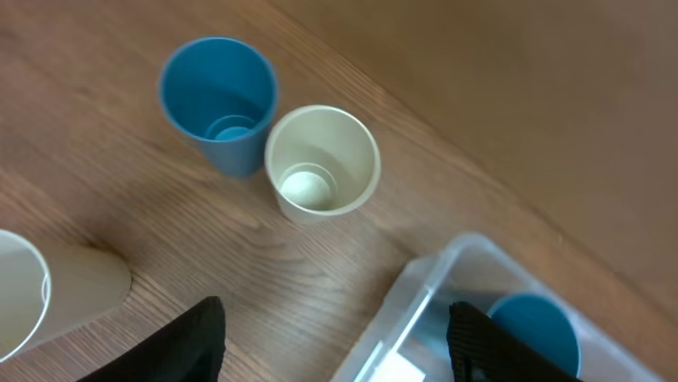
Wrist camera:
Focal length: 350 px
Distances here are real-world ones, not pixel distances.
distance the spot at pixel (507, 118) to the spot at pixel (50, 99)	21.1 in
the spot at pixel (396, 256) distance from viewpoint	17.6 in
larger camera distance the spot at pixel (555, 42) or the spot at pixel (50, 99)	the spot at pixel (50, 99)
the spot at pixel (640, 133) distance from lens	12.0 in
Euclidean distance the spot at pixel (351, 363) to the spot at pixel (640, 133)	14.8 in
